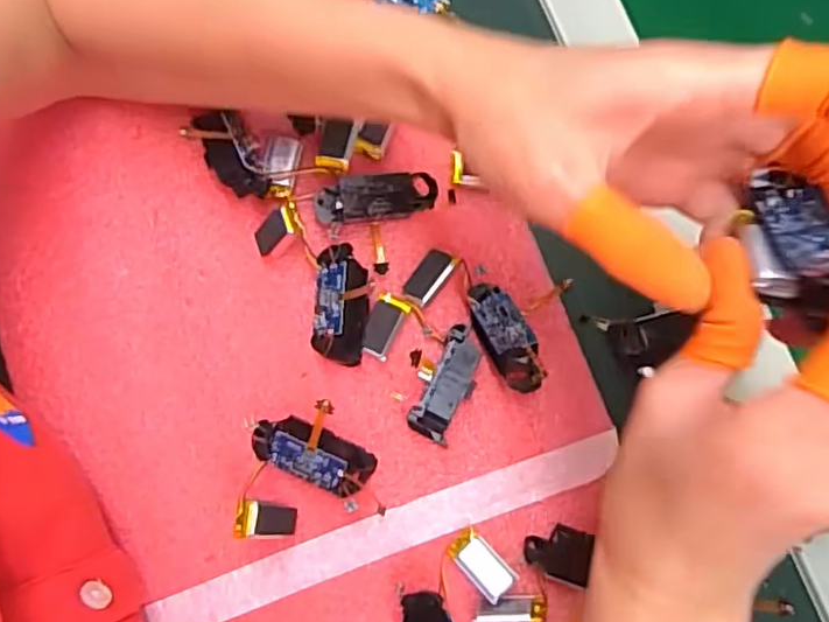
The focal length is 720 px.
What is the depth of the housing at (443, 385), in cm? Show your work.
Edges: (472, 333), (422, 436)
True span ~ 5.3 cm
Span in pixels = sqrt((472 - 422)**2 + (436 - 333)**2) = 114 px
Distance = focal length * true span / span in pixels = 720 * 5.3 / 114 = 33.5 cm
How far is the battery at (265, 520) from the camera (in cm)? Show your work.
Edges: (235, 516), (297, 525)
True span ~ 2.7 cm
Span in pixels = sqrt((297 - 235)**2 + (525 - 516)**2) = 63 px
Distance = focal length * true span / span in pixels = 720 * 2.7 / 63 = 30.9 cm
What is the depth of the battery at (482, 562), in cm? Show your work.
Edges: (457, 537), (508, 595)
True span ~ 3.4 cm
Span in pixels = sqrt((508 - 457)**2 + (595 - 537)**2) = 77 px
Distance = focal length * true span / span in pixels = 720 * 3.4 / 77 = 31.8 cm
